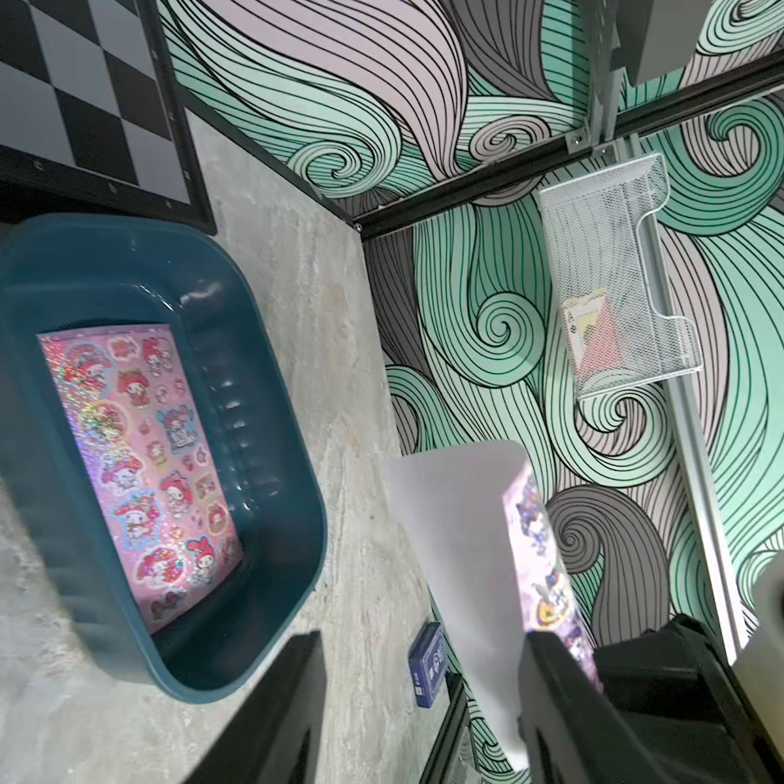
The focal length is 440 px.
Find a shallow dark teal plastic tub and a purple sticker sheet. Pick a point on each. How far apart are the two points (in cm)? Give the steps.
Shallow dark teal plastic tub: at (81, 270), depth ≈ 26.0 cm
Purple sticker sheet: at (115, 368), depth ≈ 28.2 cm
Gap in the image plane ≈ 5.3 cm
Depth gap = 28.2 − 26.0 = 2.2 cm
Distance = √(gap in the image plane² + depth gap²) = √(5.3² + 2.2²) = 5.7 cm
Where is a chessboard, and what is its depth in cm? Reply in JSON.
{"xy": [24, 91], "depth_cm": 22.6}
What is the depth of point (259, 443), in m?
0.348
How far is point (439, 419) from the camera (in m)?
0.749
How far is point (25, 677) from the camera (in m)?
0.211
